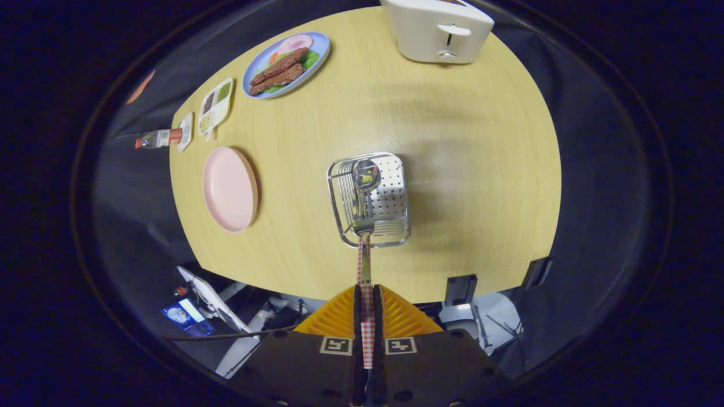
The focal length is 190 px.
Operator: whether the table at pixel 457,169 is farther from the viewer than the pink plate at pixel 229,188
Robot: no
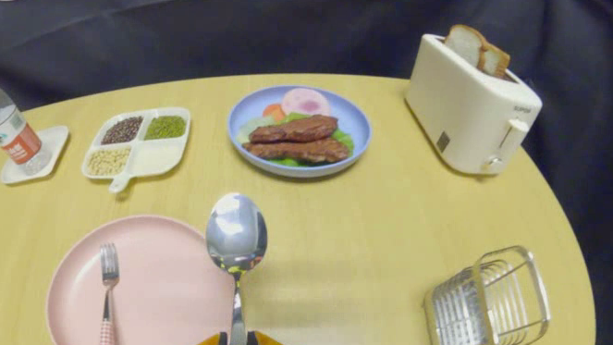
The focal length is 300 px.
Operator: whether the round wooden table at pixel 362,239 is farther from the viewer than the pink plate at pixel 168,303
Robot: yes
